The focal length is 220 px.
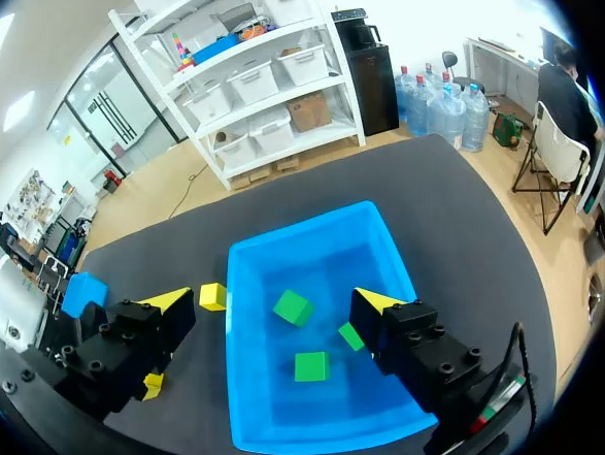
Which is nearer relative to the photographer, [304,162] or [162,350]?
[162,350]

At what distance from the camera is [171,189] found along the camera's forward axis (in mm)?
2100

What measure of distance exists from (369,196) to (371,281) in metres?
0.134

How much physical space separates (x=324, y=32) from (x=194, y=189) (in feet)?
5.957

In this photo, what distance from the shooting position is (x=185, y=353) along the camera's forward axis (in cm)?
24.9

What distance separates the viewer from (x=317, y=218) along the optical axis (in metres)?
0.232

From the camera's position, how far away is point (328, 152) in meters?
1.587

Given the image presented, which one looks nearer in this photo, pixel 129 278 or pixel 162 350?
pixel 162 350

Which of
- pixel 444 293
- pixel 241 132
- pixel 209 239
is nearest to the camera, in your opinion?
pixel 444 293

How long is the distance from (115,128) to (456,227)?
14.671 feet

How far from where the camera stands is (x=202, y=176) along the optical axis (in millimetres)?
1986

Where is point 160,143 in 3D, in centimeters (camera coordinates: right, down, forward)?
(-242.2, -142.9, 296.7)

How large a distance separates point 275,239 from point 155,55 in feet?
6.674

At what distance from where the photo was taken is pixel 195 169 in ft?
7.047

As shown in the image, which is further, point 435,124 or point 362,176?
point 435,124

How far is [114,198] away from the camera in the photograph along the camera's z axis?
9.267 ft

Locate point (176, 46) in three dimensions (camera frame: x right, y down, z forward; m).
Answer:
(-0.919, -1.377, 1.013)

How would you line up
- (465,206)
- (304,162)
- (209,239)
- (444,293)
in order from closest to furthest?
(444,293) → (465,206) → (209,239) → (304,162)

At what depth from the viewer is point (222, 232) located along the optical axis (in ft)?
1.217

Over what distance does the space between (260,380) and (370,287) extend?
16.1cm

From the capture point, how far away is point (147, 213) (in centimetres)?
201.4

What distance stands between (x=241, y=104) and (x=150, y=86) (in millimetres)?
2442

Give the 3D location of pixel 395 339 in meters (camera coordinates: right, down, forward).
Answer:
(0.036, 0.043, 0.070)
